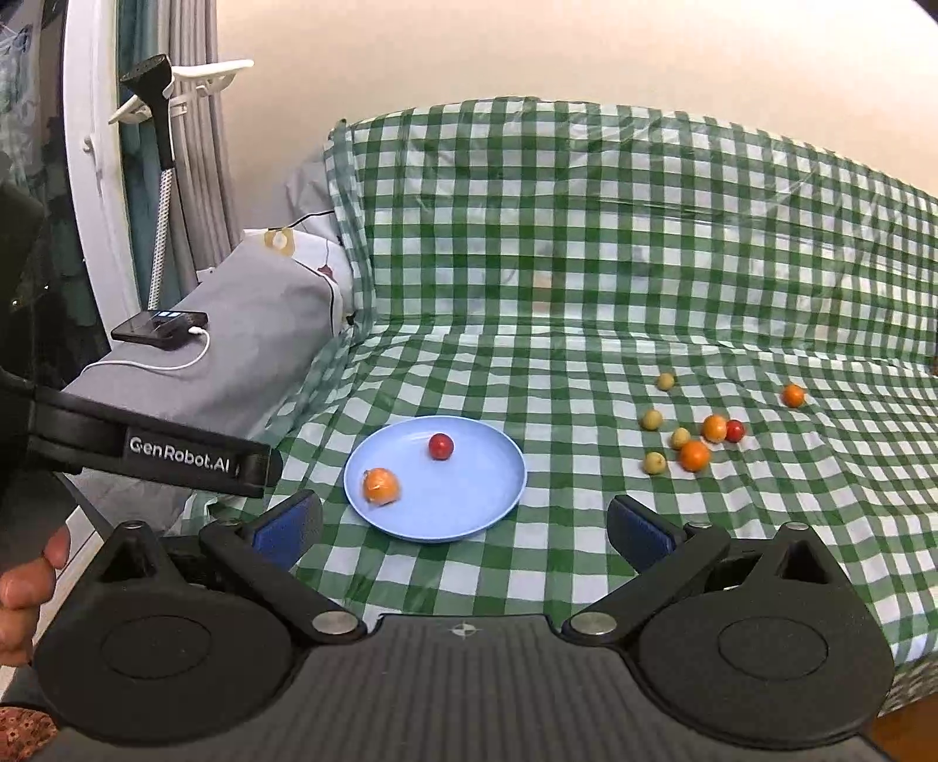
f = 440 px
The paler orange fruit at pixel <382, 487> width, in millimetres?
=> Roughly 38 millimetres.
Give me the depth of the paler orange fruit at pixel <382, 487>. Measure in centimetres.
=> Roughly 44 centimetres.
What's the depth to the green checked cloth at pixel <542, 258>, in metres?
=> Roughly 0.76 metres.
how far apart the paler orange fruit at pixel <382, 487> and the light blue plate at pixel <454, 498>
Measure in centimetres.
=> Roughly 8 centimetres.
